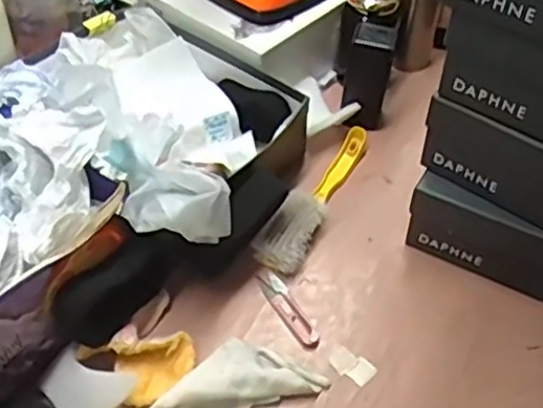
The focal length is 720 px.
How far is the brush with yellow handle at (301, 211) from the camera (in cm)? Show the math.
Opposite edges: (353, 127), (272, 271)
True size ~ 19.6 cm
Size in pixels = sqrt((353 - 272)**2 + (271 - 127)**2) = 165 px
Depth = focal length * true size / size in pixels = 720 * 19.6 / 165 = 85.5 cm
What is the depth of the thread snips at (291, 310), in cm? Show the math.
Opposite edges: (261, 271), (314, 349)
True size ~ 9.9 cm
Size in pixels = sqrt((314 - 261)**2 + (349 - 271)**2) = 94 px
Depth = focal length * true size / size in pixels = 720 * 9.9 / 94 = 75.8 cm
